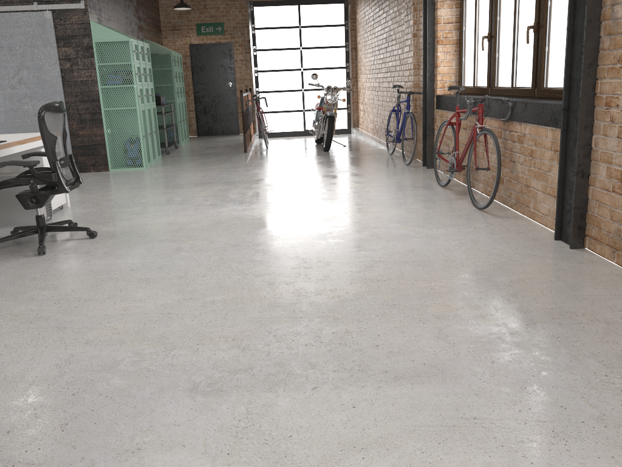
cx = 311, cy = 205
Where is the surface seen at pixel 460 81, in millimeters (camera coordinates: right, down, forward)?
(1785, -1482, 6413)

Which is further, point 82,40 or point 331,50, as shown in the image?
point 331,50

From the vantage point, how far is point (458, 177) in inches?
233

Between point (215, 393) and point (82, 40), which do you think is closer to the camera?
point (215, 393)

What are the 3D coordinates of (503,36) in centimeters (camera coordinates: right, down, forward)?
(186, -164, 518)

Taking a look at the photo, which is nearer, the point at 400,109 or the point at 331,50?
the point at 400,109

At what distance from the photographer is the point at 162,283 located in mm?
3236

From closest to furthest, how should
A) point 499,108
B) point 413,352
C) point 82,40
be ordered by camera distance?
point 413,352
point 499,108
point 82,40

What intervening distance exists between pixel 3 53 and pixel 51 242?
449 cm

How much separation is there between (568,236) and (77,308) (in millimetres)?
3090

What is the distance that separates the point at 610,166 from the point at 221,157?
6.46m

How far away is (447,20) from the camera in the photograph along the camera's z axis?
20.8 ft

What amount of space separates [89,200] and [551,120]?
4576 millimetres

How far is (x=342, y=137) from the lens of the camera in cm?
1210

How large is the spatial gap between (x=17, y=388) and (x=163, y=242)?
2006 mm

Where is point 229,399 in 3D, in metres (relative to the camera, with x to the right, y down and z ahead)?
(-0.30, 0.72, 2.01)

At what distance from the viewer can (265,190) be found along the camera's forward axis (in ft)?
19.4

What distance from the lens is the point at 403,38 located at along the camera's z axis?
26.4 ft

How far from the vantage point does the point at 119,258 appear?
3.77 meters

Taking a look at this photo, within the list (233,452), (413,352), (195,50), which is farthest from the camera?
(195,50)

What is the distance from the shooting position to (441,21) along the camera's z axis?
20.8ft

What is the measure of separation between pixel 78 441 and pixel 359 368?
1059 millimetres

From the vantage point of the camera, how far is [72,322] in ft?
9.01
